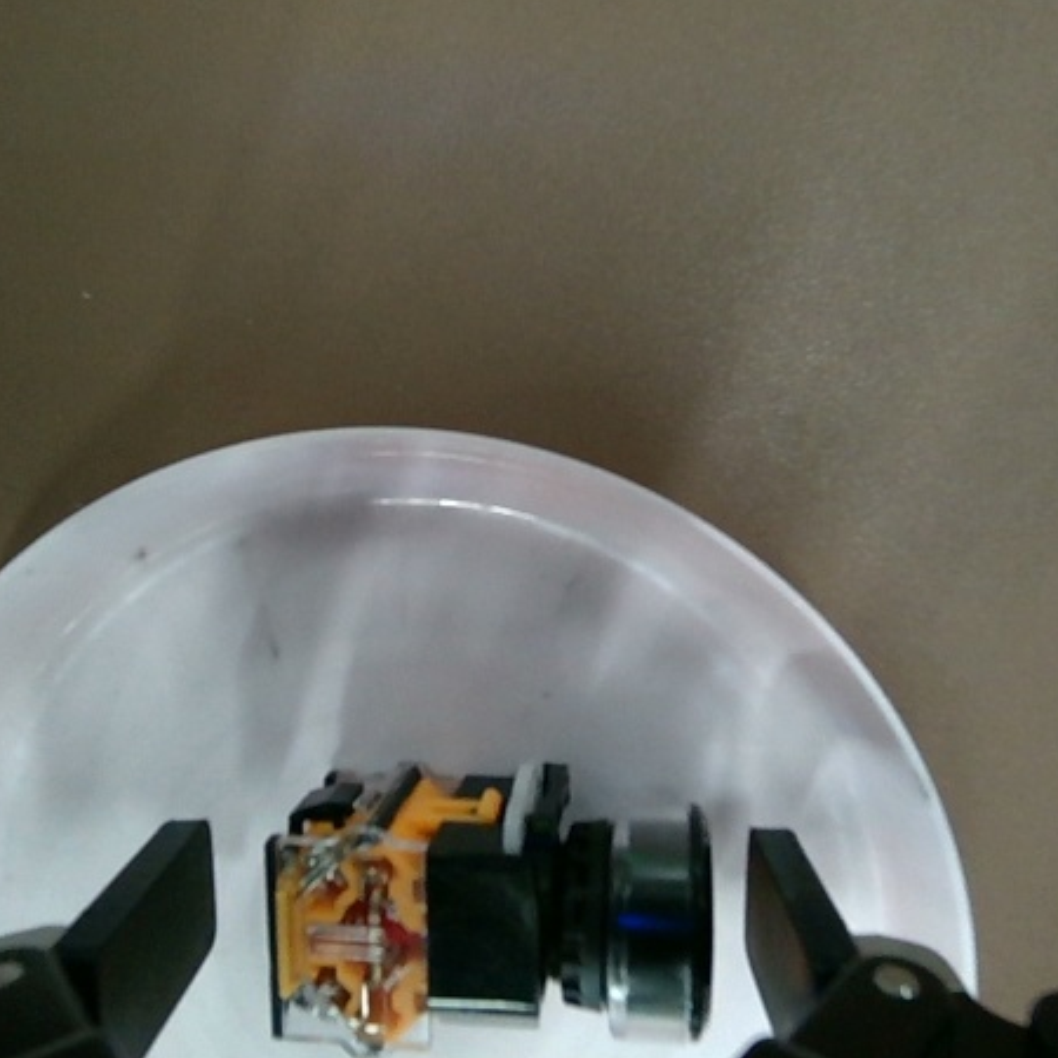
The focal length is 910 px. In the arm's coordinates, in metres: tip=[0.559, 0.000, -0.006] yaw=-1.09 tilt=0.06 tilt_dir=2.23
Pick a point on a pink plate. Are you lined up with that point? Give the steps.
Pink plate: pixel (121, 659)
Where the gripper would land: (489, 849)
Gap right in the picture ≈ -0.062 m
Gap up in the picture ≈ 0.037 m
Picture right, in the arm's axes = (cos(yaw), sin(yaw)) = (cos(-1.09), sin(-1.09)) = (0.462, -0.887)
Picture up, in the arm's axes = (-sin(yaw), cos(yaw)) = (0.887, 0.462)
Move = gap right × picture right + gap up × picture up = -0.062 × (0.462, -0.887) + 0.037 × (0.887, 0.462) = (0.004, 0.072) m
Goal = tip + move = (0.559, 0.000) + (0.004, 0.072) = (0.563, 0.072) m
Length of the move = √(0.004² + 0.072²) = 0.072 m
Lined up (within 0.02 m)? 0.072 ≥ 0.02, so no
